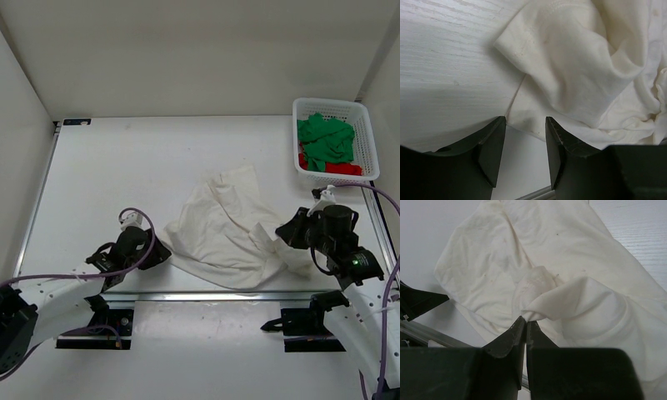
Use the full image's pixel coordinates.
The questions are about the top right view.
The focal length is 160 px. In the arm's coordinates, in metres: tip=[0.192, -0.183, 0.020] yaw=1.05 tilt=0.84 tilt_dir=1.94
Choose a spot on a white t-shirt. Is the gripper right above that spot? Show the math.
White t-shirt: at (583, 66)
Going straight down, the gripper lands at: (518, 116)
Offset right in the picture: about 0.030 m
Offset up in the picture: about 0.048 m
Picture right, in the arm's axes = (cos(yaw), sin(yaw)) = (cos(1.05), sin(1.05)) = (0.498, 0.867)
Picture up, in the arm's axes = (-sin(yaw), cos(yaw)) = (-0.867, 0.498)
Move = offset right * picture right + offset up * picture up = 0.030 * (0.498, 0.867) + 0.048 * (-0.867, 0.498) = (-0.027, 0.050) m
New position = tip + move = (0.192, -0.183) + (-0.027, 0.050) = (0.165, -0.133) m
Length of the move = sqrt((-0.027)^2 + 0.050^2) = 0.057 m
Lined up (within 0.02 m)? 0.057 >= 0.02, so no
